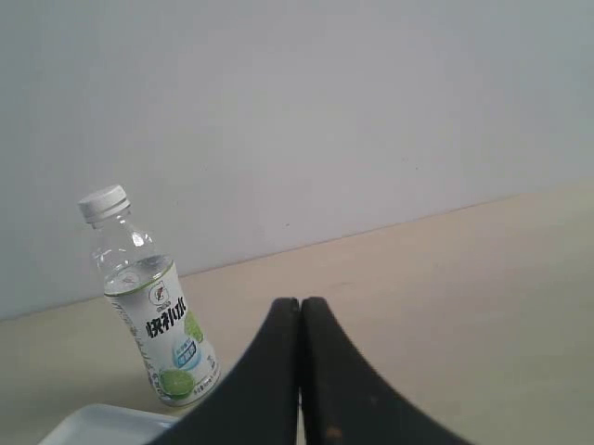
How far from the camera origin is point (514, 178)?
0.687m

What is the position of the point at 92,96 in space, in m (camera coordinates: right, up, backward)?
(-0.298, 0.160, -0.675)

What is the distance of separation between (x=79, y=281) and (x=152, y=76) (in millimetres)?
386

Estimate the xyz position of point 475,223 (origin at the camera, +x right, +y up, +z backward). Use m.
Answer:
(0.254, -0.025, -0.650)

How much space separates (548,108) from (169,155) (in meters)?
0.553

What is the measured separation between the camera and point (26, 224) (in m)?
0.763

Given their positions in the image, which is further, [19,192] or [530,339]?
[19,192]

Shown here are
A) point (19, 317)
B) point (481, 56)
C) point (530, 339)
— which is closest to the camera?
point (530, 339)

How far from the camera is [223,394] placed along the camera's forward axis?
0.070 meters

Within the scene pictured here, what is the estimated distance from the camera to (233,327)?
0.581 metres

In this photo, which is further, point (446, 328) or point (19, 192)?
point (19, 192)

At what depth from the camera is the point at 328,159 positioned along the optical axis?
69.2 centimetres

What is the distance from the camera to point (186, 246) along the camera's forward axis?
0.765 m

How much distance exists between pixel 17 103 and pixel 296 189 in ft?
1.422

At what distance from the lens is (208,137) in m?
0.689

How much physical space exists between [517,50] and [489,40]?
4.1cm

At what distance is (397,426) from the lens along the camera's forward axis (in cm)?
6.2

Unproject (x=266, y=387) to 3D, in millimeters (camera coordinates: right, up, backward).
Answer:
(-5, -28, -72)

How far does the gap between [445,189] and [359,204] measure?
13.0 centimetres

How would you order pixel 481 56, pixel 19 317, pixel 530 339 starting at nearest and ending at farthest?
1. pixel 530 339
2. pixel 481 56
3. pixel 19 317

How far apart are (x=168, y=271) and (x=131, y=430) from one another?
16.5 cm

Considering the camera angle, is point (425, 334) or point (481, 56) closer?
point (425, 334)

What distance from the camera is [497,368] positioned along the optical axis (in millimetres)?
399
